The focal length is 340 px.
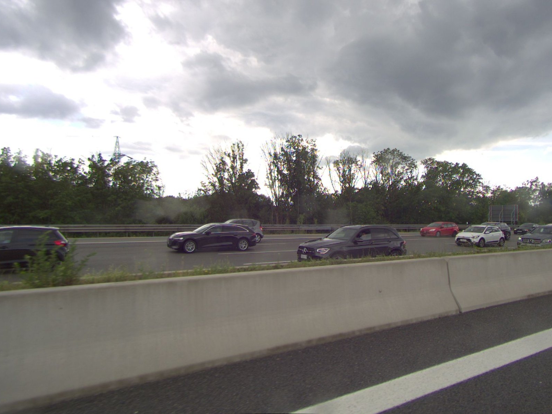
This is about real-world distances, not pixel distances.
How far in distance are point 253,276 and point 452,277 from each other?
353cm

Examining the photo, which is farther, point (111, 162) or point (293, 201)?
point (293, 201)

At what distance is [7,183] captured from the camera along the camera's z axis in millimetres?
45626

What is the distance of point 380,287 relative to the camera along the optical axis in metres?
4.62

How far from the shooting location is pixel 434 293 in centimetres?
505

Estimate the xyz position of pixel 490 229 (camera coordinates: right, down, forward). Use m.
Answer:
(15.56, 1.55, 24.42)

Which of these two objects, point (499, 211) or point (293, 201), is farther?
point (293, 201)

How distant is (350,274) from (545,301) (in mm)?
4064

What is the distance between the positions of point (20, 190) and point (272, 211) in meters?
43.3

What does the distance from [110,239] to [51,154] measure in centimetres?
3828

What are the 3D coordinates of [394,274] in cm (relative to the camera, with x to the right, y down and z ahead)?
(167, 91, 476)

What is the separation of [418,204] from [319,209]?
2539 cm

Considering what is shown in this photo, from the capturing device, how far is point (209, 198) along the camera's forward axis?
6589 centimetres

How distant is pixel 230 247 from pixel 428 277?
14298mm

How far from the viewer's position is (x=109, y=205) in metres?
55.8

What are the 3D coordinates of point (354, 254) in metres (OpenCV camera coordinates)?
(2.30, 1.33, 9.88)

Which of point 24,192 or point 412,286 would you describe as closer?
point 412,286

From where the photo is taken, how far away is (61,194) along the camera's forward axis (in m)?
48.1

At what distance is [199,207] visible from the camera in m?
61.5

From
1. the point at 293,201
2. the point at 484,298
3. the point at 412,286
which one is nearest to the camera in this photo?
the point at 412,286

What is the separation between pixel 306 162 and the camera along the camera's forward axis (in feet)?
258

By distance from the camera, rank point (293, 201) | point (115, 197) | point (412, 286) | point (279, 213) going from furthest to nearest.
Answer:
point (293, 201)
point (279, 213)
point (115, 197)
point (412, 286)

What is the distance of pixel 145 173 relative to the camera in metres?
67.4
